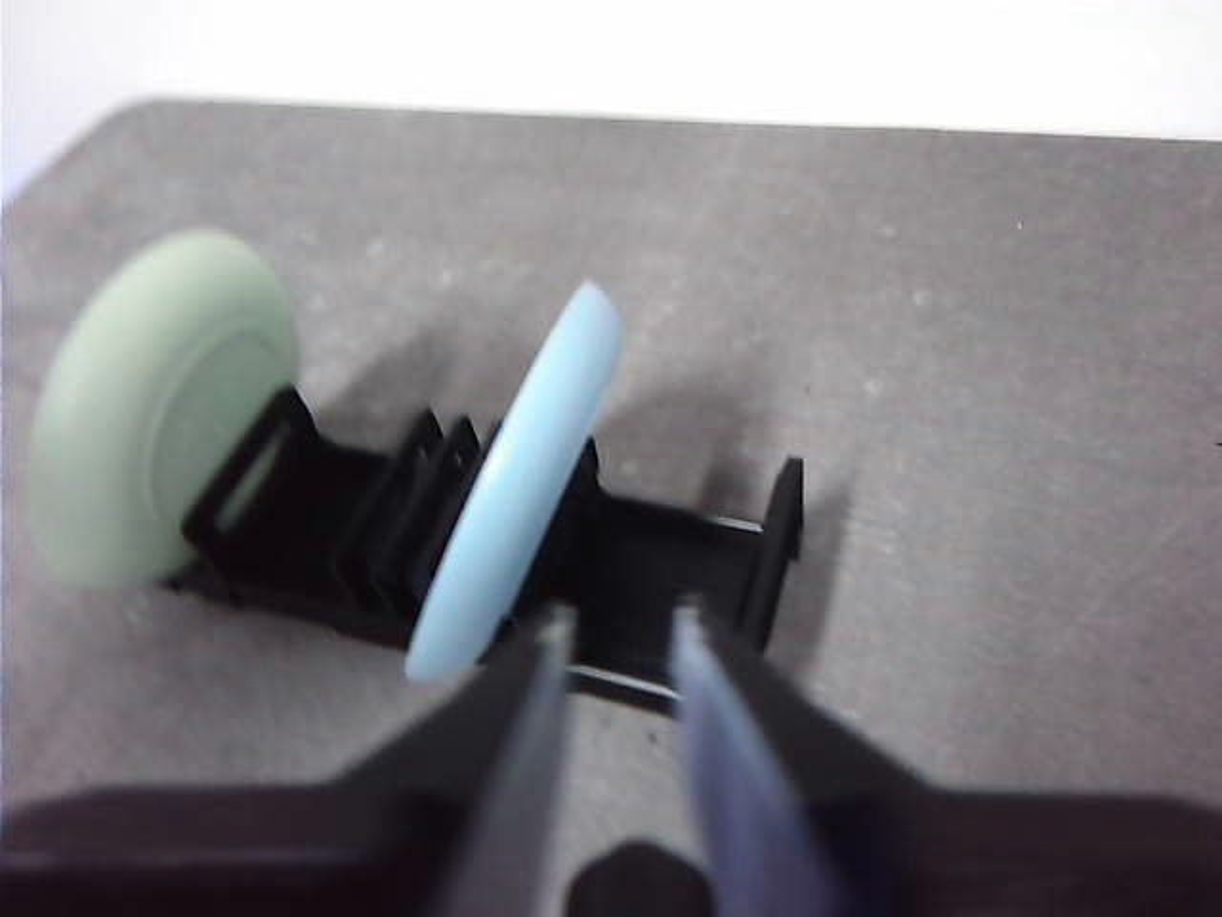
Could you estimate how far the rack @ (709,554) is from the camera?
A. 180.8 centimeters
B. 353.4 centimeters
C. 92.5 centimeters
D. 47.3 centimeters
Answer:
D
Measure how far the green plate @ (153,428) and the blue plate @ (516,499) are from each other.
A. 132.2 centimeters
B. 20.6 centimeters
C. 38.2 centimeters
D. 71.1 centimeters
Answer:
B
Looking at this photo, what's the depth of the green plate @ (153,428)?
A. 23.6 centimeters
B. 69.7 centimeters
C. 40.6 centimeters
Answer:
C
So how far away from us is the blue plate @ (516,499) in this picture?
A. 17.8 centimeters
B. 31.3 centimeters
Answer:
B
How long is the blue plate @ (516,499) please?
A. 31.7 centimeters
B. 17.7 centimeters
C. 102.2 centimeters
D. 57.0 centimeters
Answer:
B
